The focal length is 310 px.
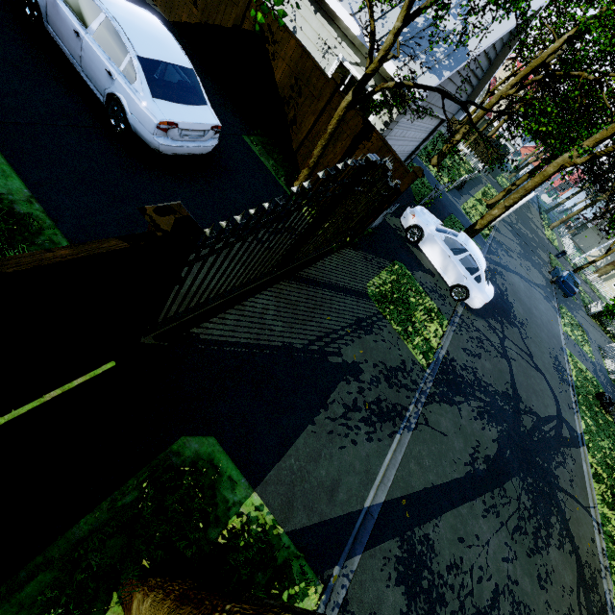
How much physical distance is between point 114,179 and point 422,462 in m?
7.89

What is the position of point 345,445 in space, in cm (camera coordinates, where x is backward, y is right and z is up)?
(-540, 67, -242)

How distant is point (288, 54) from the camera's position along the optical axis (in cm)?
792

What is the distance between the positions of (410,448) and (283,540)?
3.37 meters

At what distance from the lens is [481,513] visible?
258 inches

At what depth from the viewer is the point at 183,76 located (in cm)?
638

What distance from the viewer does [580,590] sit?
712 centimetres

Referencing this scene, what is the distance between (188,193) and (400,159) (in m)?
4.97

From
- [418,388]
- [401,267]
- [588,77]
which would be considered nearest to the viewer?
[418,388]

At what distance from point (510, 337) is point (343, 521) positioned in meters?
11.8

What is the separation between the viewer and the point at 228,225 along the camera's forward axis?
3164 mm

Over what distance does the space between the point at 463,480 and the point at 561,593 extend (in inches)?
126

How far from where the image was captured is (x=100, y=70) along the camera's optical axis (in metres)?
5.37

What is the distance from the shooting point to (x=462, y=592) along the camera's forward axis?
5.28m

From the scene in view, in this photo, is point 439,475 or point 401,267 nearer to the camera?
point 439,475

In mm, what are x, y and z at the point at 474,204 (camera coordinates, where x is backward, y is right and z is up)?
(-23016, 12479, 7732)

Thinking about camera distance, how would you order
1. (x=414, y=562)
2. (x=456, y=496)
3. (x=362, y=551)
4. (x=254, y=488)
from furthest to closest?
1. (x=456, y=496)
2. (x=414, y=562)
3. (x=362, y=551)
4. (x=254, y=488)

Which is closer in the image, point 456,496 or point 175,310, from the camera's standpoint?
point 175,310

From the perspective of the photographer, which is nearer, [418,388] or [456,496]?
[456,496]

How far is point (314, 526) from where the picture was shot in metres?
4.41

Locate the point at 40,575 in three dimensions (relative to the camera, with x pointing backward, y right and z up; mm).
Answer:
(-2746, -2381, -2390)

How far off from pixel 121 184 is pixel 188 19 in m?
7.44

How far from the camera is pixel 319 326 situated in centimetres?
647
